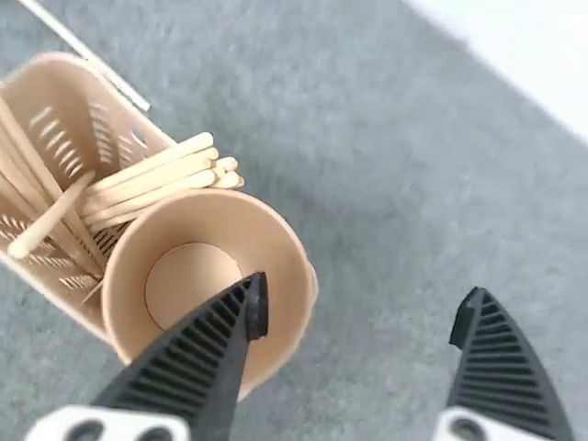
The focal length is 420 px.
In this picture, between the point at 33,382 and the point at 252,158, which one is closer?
the point at 33,382

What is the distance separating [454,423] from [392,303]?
0.315m

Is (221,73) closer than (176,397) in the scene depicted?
No

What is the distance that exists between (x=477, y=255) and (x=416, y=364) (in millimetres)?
129

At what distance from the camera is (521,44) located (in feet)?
1.466

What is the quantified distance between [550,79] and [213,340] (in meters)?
0.514

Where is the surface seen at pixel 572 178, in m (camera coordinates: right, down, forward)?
(0.336, -0.046, 0.498)

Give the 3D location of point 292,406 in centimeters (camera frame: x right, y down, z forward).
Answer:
(0.2, 15.1, 33.4)

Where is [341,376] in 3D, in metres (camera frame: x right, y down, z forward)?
(0.043, 0.134, 0.353)

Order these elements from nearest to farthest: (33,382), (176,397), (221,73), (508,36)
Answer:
(176,397) < (33,382) < (221,73) < (508,36)

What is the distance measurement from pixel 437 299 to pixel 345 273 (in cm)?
10.2

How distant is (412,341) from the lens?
15.13 inches

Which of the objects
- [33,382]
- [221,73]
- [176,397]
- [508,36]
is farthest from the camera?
[508,36]

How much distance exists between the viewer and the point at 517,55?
0.459 metres

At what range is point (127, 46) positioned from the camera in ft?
1.071

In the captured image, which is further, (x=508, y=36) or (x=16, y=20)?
(x=508, y=36)

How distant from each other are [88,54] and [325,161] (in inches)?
8.12

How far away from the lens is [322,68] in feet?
1.271

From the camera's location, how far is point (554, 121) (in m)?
0.503

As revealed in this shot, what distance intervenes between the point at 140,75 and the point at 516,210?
400 millimetres

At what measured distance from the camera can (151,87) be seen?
32.5 centimetres

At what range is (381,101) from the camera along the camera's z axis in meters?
0.409

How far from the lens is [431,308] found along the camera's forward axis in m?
0.397
